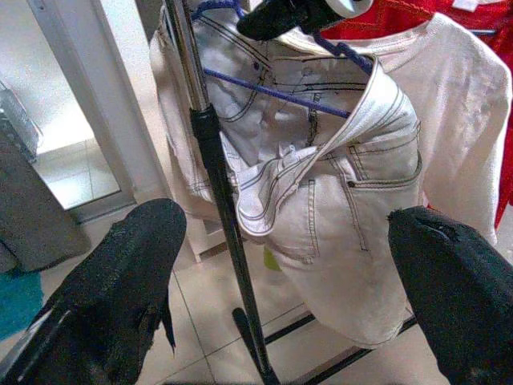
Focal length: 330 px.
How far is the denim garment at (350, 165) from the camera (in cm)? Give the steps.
Physical span: about 21.7 cm
Edge pixels: (235, 192), (416, 150)
Span in the image = sqrt((416 - 235)^2 + (192 - 150)^2) = 186 px
Distance from the camera = focal length * physical span / span in the image = 330 * 21.7 / 186 = 38.5 cm
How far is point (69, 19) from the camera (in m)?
0.85
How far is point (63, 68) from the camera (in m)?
0.97
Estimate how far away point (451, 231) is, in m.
0.08
